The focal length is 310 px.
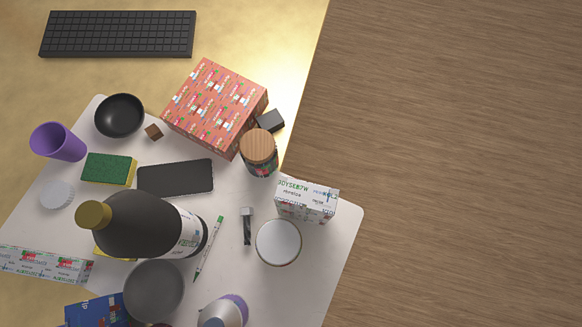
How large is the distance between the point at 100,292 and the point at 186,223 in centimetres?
26.5

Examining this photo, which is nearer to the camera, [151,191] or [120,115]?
[151,191]

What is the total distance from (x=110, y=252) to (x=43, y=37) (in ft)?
2.171

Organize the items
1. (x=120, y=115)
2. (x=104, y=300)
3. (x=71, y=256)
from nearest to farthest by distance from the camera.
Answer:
(x=104, y=300) → (x=71, y=256) → (x=120, y=115)

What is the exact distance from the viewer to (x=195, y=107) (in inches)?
24.84

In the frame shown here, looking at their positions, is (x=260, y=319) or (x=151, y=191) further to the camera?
(x=151, y=191)

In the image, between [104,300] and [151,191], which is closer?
[104,300]

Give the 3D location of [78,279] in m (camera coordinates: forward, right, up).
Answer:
(0.569, -0.388, -0.213)

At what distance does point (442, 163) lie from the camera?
4.866 ft

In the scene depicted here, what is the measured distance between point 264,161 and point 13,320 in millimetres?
551

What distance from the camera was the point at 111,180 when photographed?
0.624 metres

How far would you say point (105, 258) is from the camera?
1.997 ft

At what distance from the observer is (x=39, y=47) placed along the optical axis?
0.752m

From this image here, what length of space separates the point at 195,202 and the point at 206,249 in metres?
0.099

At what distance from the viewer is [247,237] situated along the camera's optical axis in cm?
60.2

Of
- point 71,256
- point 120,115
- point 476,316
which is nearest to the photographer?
point 71,256

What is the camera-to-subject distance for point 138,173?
0.650 m

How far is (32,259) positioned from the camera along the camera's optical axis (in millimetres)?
575

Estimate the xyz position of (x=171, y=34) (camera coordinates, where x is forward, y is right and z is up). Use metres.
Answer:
(0.742, -0.285, 0.306)

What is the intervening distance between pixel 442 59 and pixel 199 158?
1.503m

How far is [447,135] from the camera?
1.525 metres

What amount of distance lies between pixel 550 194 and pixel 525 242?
0.871ft

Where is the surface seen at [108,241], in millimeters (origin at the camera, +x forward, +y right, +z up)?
(358, -209, -90)
